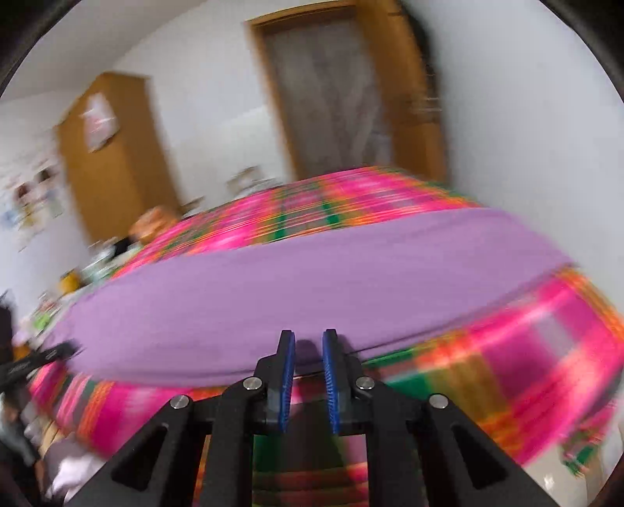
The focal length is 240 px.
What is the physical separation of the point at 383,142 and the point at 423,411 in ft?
6.792

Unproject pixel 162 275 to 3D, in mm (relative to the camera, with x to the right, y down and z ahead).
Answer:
(-203, 1, 290)

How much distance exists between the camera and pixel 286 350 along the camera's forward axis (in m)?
0.099

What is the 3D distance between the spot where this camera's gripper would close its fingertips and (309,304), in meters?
0.046

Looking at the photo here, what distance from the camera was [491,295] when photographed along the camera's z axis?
0.127 meters

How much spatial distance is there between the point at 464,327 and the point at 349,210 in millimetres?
271

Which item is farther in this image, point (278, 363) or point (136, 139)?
point (136, 139)

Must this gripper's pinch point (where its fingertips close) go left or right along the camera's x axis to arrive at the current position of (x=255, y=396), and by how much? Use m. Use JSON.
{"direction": "left", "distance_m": 0.019}

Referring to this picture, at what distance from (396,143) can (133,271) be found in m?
1.694

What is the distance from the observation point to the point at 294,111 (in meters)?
1.598

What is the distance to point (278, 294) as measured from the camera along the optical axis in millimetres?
192

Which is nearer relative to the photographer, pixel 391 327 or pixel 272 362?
pixel 272 362

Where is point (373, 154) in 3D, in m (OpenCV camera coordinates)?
(0.531, -0.995, 1.762)

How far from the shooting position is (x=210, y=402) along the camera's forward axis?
2.74 inches

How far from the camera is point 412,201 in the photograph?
1.075ft

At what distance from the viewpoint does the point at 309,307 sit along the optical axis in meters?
0.171

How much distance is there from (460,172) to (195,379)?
1.385 m

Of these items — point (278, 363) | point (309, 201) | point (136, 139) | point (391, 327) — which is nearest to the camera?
point (278, 363)

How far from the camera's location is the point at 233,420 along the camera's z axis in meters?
0.057

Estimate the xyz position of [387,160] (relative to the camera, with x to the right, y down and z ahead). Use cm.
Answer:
(65.4, -95.4, 177.4)

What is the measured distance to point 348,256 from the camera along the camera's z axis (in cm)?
20.7

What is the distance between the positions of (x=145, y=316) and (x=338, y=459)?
0.243 meters

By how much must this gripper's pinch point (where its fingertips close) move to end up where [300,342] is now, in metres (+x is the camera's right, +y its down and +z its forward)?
(-0.006, 0.005, 0.016)

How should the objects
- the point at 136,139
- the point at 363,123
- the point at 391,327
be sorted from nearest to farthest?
the point at 391,327 → the point at 136,139 → the point at 363,123

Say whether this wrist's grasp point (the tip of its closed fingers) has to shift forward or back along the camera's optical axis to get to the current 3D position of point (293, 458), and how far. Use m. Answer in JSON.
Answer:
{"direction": "back", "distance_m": 0.042}

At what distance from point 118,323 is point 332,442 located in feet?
0.931
